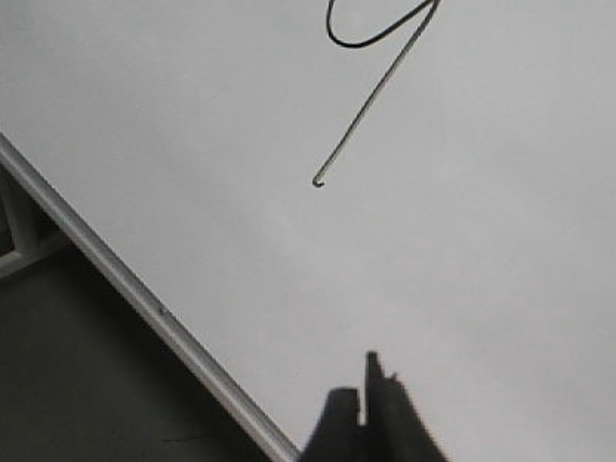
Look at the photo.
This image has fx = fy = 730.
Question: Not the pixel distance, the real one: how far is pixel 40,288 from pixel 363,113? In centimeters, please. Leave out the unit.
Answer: 103.0

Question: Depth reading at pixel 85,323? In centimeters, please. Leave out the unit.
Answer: 125.5

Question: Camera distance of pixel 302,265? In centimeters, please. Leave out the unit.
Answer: 42.4

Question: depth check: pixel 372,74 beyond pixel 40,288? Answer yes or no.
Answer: No.

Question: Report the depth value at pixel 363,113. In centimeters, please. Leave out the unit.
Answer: 39.7

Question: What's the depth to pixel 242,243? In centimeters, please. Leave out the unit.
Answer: 45.0

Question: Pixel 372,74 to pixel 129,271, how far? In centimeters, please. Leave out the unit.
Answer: 22.7

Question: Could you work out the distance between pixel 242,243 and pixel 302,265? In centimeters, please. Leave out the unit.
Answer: 4.7

